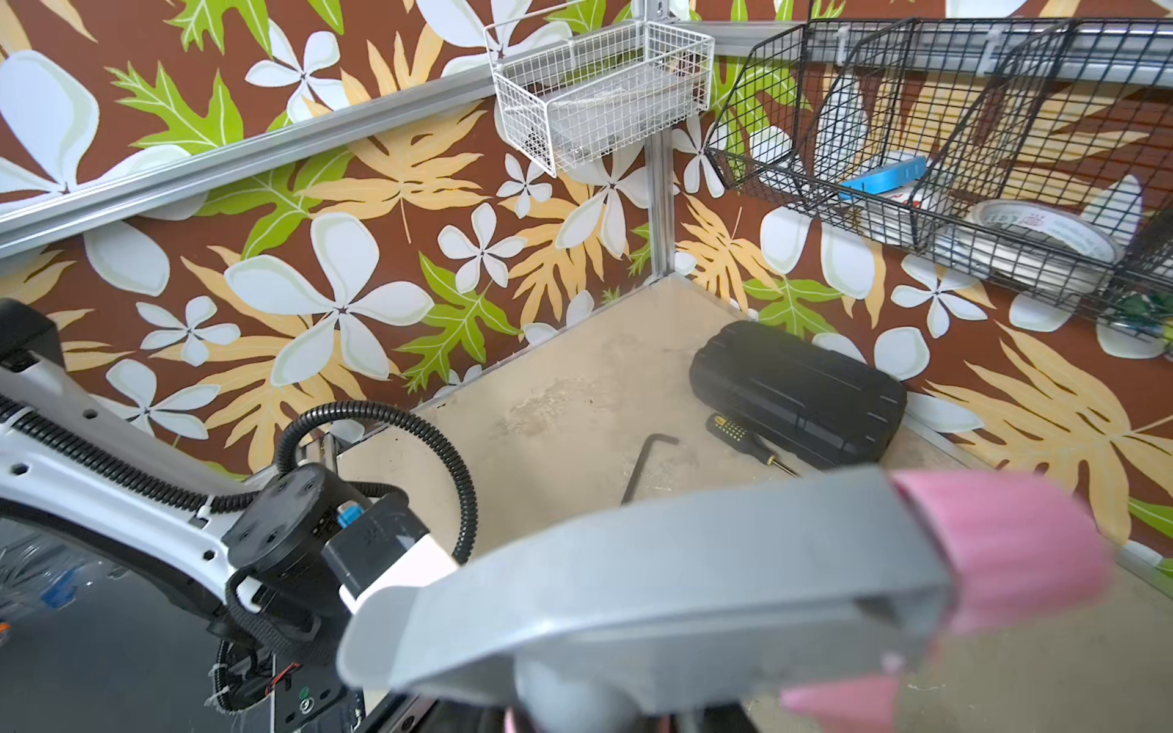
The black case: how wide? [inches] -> ~5.6 in
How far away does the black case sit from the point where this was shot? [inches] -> ~20.5 in
